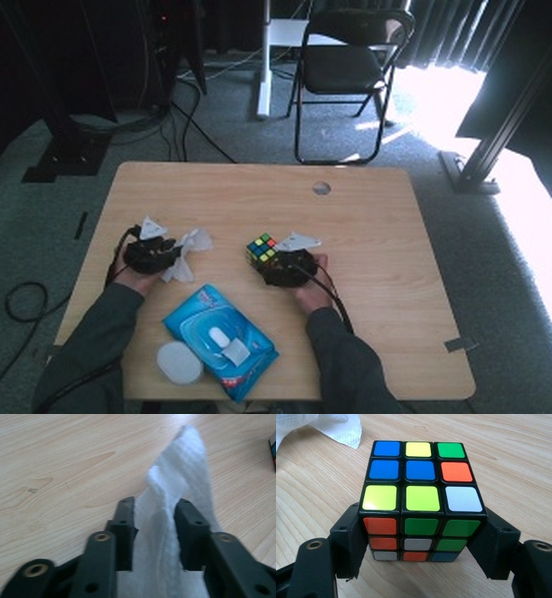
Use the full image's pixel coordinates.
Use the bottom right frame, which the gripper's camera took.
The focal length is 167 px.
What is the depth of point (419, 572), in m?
0.110
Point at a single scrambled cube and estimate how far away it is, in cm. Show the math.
Pixel: (421, 501)
Opposite edges: (360, 500), (482, 502)
Size in the image = √((482 - 360)² + (502 - 500)²) = 122 px
Physical size ≈ 5.3 cm
Distance = focal length · physical size / size in the image = 167 · 5.3 / 122 = 7.3 cm
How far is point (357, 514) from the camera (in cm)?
7.1
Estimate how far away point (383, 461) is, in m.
0.087
